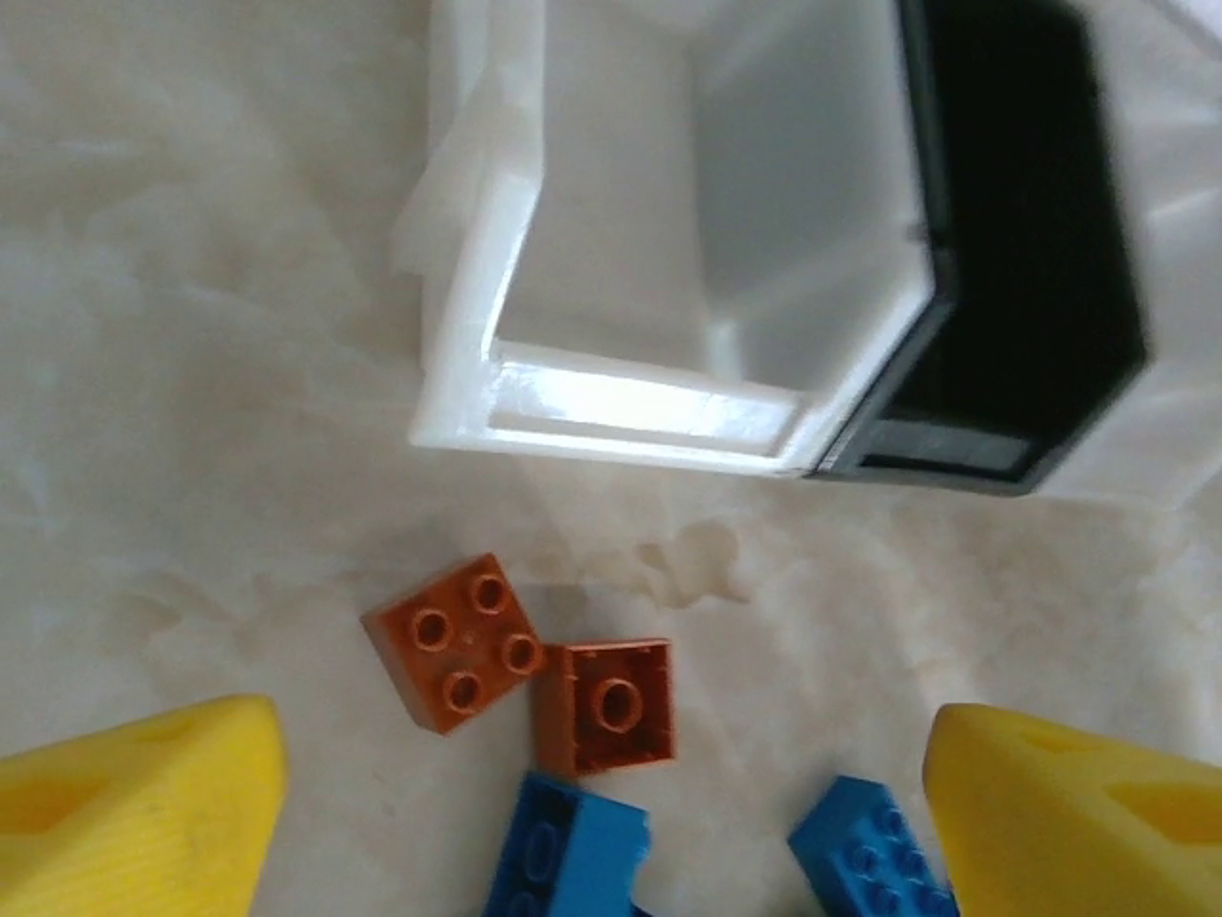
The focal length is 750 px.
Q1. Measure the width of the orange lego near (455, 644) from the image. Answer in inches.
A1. 1.3

